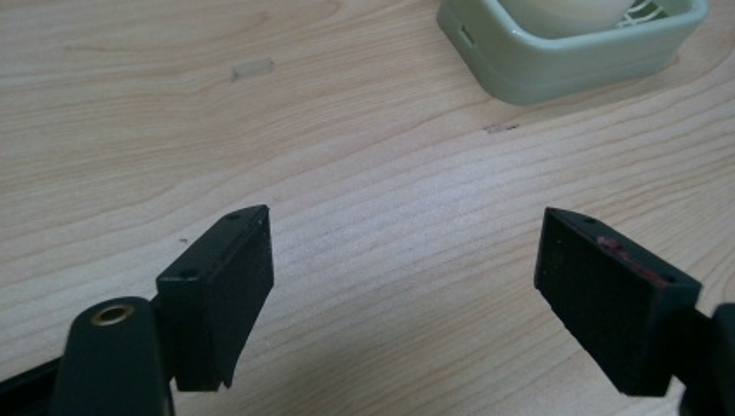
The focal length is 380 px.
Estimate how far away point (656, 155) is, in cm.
18.3
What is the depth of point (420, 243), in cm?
14.8
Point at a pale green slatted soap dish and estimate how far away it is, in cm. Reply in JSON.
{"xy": [531, 68], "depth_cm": 17.3}
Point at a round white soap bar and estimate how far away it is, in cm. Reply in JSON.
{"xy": [555, 19], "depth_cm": 17.3}
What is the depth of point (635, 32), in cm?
17.6
